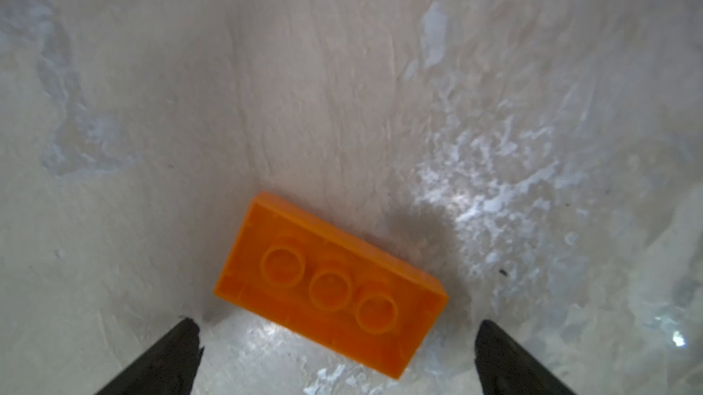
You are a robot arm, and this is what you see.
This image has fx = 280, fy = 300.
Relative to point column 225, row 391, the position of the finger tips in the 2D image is higher.
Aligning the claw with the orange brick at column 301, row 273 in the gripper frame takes 0.009 metres left and 0.028 metres up.
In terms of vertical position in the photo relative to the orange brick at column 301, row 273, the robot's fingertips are further down.
